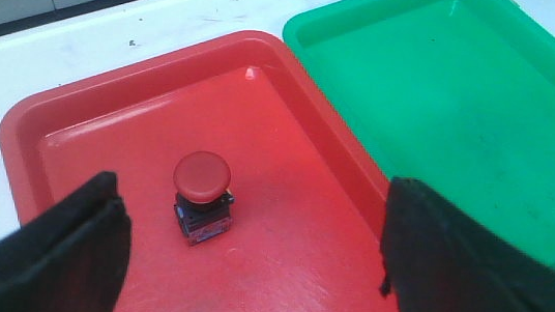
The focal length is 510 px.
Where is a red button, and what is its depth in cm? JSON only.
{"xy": [203, 174], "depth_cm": 33.9}
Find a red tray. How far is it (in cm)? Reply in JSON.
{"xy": [279, 290], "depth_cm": 37.0}
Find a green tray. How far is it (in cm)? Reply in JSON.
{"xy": [461, 95], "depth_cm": 50.4}
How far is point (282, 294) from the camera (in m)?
0.368
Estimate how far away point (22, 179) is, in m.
0.382
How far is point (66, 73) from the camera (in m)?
0.487
